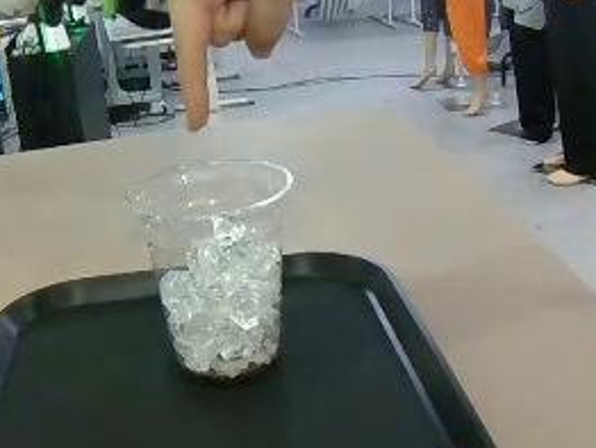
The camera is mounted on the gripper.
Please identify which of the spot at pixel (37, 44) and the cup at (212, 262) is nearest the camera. the cup at (212, 262)
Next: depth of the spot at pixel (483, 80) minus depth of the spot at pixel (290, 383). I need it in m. 3.739m
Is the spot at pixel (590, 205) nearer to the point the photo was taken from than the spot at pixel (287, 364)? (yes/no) no
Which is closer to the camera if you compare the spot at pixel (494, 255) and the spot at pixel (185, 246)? the spot at pixel (185, 246)
